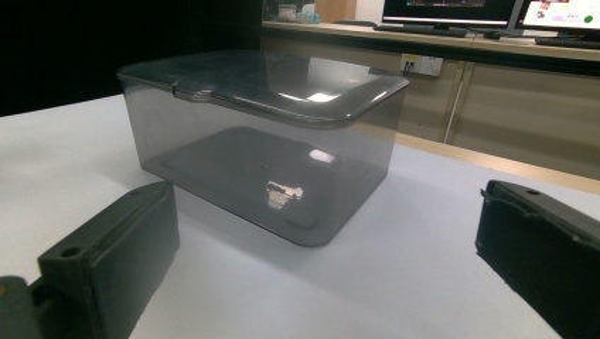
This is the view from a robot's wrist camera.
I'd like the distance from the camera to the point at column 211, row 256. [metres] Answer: 0.217 metres.
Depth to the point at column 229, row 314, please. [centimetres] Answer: 17.8 centimetres.
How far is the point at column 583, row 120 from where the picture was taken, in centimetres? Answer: 114.4 centimetres.
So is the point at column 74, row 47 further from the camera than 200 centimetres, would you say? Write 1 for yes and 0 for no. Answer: 0
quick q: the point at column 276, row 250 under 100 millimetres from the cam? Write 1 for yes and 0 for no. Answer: 0
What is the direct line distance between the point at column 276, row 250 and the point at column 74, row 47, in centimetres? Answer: 124.6 centimetres.
